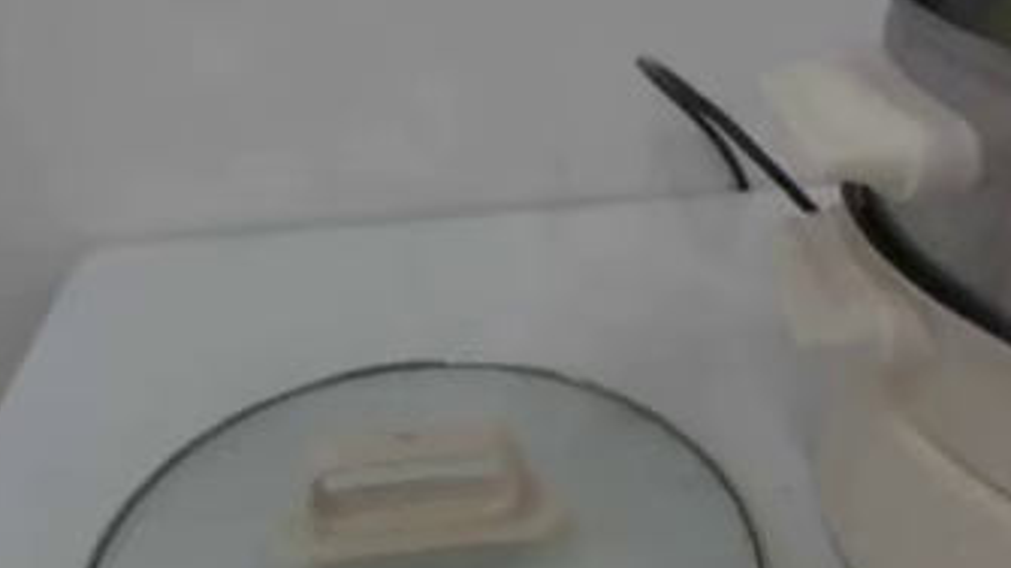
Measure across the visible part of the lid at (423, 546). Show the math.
Actual size ≈ 27.5 cm
Endpoints: (96, 561), (753, 531)
Size in the image = √((753 - 96)² + (561 - 531)²) = 658 px
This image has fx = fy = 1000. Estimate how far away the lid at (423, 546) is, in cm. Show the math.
Depth = focal length × actual size / size in the image = 1000 × 27.5 / 658 = 41.8 cm
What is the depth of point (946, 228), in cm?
28.9
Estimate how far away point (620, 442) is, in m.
0.459
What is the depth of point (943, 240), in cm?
29.2
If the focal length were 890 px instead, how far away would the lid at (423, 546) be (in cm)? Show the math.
Depth = focal length × actual size / size in the image = 890 × 27.5 / 658 = 37.2 cm
